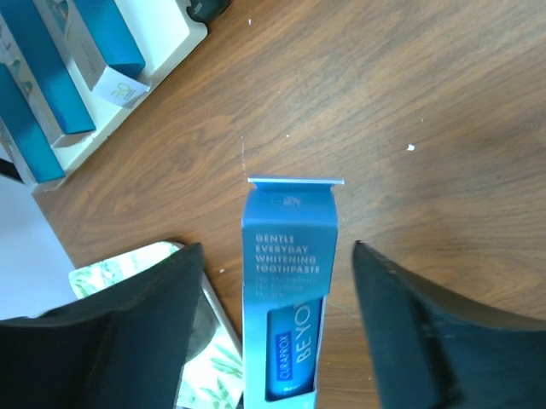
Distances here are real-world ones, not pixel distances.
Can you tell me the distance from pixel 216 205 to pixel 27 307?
54.4 centimetres

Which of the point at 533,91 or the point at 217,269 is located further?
the point at 217,269

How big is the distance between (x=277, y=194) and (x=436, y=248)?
179mm

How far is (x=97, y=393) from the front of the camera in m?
0.07

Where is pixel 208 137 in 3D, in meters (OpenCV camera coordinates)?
(-0.074, -0.075, 0.349)

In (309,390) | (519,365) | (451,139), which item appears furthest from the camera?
(451,139)

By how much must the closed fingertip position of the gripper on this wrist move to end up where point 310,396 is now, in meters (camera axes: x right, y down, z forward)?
(0.017, 0.077, 0.019)

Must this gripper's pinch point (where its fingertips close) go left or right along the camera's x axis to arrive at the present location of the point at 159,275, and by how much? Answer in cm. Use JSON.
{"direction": "left", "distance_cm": 3.5}

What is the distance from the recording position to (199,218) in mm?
409

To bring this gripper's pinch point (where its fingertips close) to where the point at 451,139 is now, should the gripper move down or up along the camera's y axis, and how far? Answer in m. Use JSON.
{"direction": "up", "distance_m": 0.066}

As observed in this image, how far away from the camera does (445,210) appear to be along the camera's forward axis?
0.805ft

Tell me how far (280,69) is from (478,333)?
0.856ft

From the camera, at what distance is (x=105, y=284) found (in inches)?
24.92

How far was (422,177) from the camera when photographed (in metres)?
0.25

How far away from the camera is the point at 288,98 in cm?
28.1

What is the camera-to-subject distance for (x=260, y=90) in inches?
11.52

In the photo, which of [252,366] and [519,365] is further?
[252,366]

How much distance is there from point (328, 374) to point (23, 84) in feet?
1.60

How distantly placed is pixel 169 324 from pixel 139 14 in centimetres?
30.1

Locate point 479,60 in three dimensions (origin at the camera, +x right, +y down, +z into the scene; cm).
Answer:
(12.1, -9.1, 20.0)

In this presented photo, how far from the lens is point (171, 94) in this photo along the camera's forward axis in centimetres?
35.4

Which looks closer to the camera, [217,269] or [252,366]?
[252,366]

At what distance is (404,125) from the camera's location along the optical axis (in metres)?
0.24

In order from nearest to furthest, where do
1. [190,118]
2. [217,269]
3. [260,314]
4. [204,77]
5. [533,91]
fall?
[260,314] → [533,91] → [204,77] → [190,118] → [217,269]

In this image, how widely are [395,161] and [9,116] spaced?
0.52 meters

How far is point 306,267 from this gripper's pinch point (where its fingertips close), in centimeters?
2.2

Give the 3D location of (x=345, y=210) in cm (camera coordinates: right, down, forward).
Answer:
(5.7, 0.0, 29.2)
